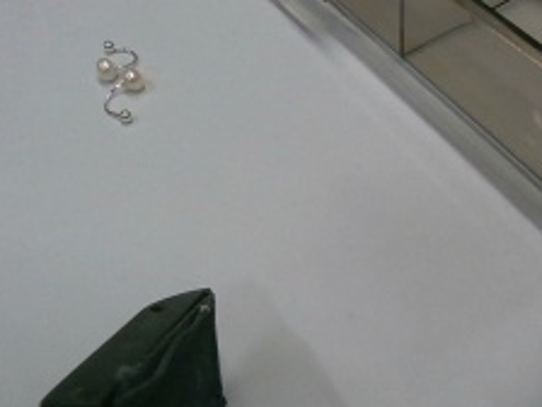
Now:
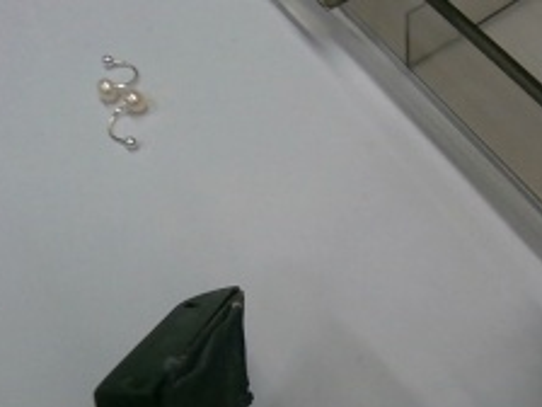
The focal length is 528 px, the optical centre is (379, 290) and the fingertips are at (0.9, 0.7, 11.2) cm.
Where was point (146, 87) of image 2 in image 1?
[145, 70]
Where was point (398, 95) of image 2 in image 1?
[392, 81]
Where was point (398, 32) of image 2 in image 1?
[392, 26]
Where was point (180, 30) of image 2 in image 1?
[182, 22]
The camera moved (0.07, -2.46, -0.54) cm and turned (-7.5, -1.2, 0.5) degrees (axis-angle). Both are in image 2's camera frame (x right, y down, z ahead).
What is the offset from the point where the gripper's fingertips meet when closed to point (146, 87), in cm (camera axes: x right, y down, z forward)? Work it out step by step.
Same point in image 1: (145, 70)
Lens distortion: small
With the camera's turn undone = (145, 70) rotated by (7.5, 1.2, -0.5) degrees = (141, -12)
Shift in y = -12 - 87 = -99 px
Pixels from centre = -12 - 290 = -302 px
Depth = (focal length * move down - pixels from centre * move ahead) / shift = (528 * (-2.46) - (-302) * (-0.54)) / (-99) = (-1298.88 - 163.08) / (-99) = -1461.96 / (-99) = 14.8 cm
Right of the camera = (x - centre x) * depth / focal length = (146 - 379) * 14.8 / 528 = -6.5 cm
Down from the camera = (y - centre y) * depth / focal length = (87 - 290) * 14.8 / 528 = -5.7 cm
From the fingertips = (right, down, depth) - fingertips = (-6.5, -5.7, 14.8) - (0.9, 0.7, 11.2) = (-7.4, -6.4, 3.6) cm
Between the fingers? no
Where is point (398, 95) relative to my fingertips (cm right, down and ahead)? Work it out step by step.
Same point in image 1: (392, 81)
Lens distortion: small
With the camera's turn undone = (392, 81) rotated by (7.5, 1.2, -0.5) degrees = (402, -4)
Shift in y = -4 - 95 = -99 px
Pixels from centre = -4 - 290 = -294 px
Depth = (focal length * move down - pixels from centre * move ahead) / shift = (528 * (-2.46) - (-294) * (-0.54)) / (-99) = (-1298.88 - 158.76) / (-99) = -1457.64 / (-99) = 14.7 cm
Right of the camera = (x - centre x) * depth / focal length = (398 - 379) * 14.7 / 528 = 0.5 cm
Down from the camera = (y - centre y) * depth / focal length = (95 - 290) * 14.7 / 528 = -5.4 cm
From the fingertips = (right, down, depth) - fingertips = (0.5, -5.4, 14.7) - (0.9, 0.7, 11.2) = (-0.4, -6.1, 3.5) cm
Between the fingers? no
